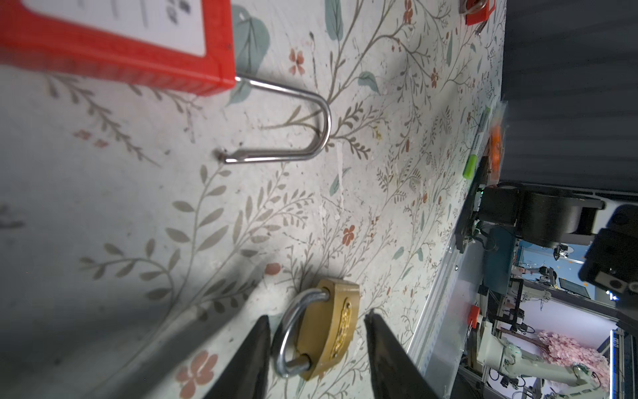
Q: Estimate depth: the spot at pixel (251, 265). (Unit: centimetres)
A: roughly 10.3 cm
Q: Which one's nearer, the spot at pixel (400, 238) or the spot at pixel (123, 221)?
A: the spot at pixel (123, 221)
Q: How far does the spot at pixel (159, 356) lie from the point of view of this shot? (Unit: centimetres)
A: roughly 8.1 cm
Q: How far away from the viewer does the spot at pixel (290, 291) sit? (Unit: centimetres)
A: roughly 12.3 cm
Q: The spot at pixel (158, 347) is how far from the camera? (Unit: centimetres)
A: roughly 8.0 cm
Q: Calculate the distance from the spot at pixel (192, 151) to the spot at pixel (158, 347). (Unit: centimetres)
A: roughly 6.6 cm
Q: So how far is the spot at pixel (290, 291) from the spot at pixel (159, 356)? (Unit: centimetres)
A: roughly 6.0 cm
